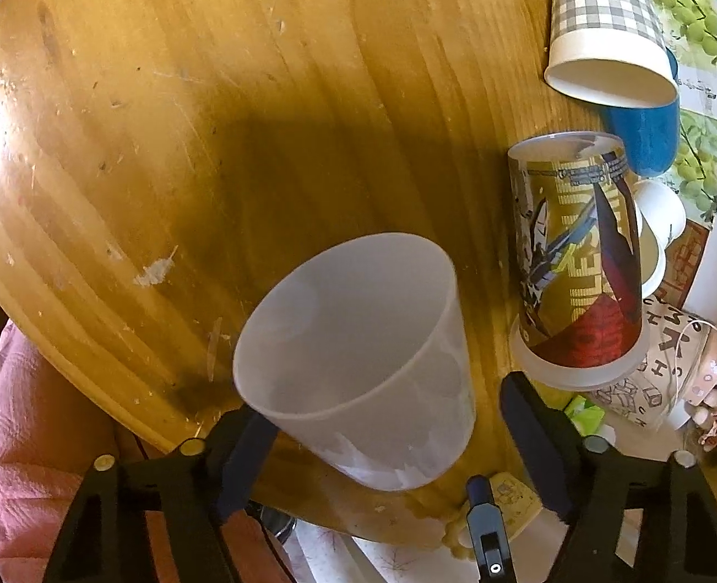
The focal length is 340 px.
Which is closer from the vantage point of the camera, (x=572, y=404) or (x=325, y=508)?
(x=325, y=508)

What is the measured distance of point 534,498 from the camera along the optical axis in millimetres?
304

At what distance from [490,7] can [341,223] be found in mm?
115

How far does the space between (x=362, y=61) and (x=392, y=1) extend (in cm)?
2.7

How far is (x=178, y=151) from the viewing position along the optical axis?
0.075 metres

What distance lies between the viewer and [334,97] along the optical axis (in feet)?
0.295

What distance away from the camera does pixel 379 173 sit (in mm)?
109

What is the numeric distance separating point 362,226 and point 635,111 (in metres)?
0.196

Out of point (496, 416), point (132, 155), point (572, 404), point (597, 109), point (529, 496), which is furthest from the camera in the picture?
point (572, 404)

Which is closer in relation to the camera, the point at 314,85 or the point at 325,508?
the point at 314,85

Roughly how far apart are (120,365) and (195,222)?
53mm

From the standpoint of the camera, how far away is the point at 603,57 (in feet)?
0.268

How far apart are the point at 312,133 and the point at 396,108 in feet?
0.104

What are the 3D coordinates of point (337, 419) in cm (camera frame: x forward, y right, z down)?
(7.3, -0.5, 2.9)

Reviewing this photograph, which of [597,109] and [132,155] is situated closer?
[132,155]

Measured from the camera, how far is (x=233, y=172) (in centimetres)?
8.5

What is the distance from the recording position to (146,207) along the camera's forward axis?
0.251ft

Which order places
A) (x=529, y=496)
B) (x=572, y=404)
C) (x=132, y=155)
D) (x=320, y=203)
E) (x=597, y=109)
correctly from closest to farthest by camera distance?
1. (x=132, y=155)
2. (x=320, y=203)
3. (x=597, y=109)
4. (x=529, y=496)
5. (x=572, y=404)

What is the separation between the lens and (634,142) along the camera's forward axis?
6.35 inches

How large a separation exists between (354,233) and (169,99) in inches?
2.93

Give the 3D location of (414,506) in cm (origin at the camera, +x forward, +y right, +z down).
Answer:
(26.1, 4.7, 19.7)

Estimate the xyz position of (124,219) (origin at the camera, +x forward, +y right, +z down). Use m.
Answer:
(0.074, -0.064, -0.019)

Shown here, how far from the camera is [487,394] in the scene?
231 millimetres
